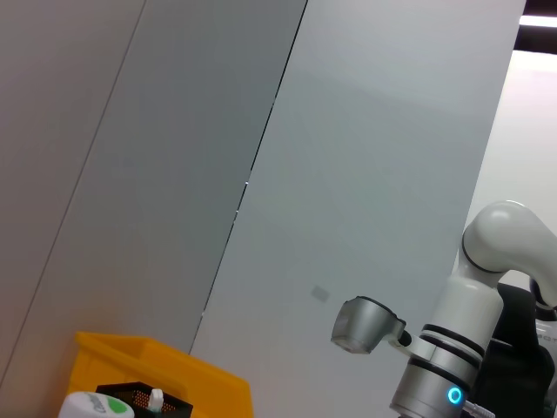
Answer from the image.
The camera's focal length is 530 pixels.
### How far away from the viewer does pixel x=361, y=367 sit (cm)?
About 89 cm.

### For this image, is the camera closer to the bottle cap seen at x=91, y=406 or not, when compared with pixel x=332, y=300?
Yes.

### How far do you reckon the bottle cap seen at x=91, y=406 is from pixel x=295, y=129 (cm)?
About 81 cm.

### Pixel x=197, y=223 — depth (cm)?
About 88 cm.

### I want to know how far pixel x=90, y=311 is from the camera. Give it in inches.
About 28 in.

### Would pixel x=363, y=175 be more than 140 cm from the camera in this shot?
No.

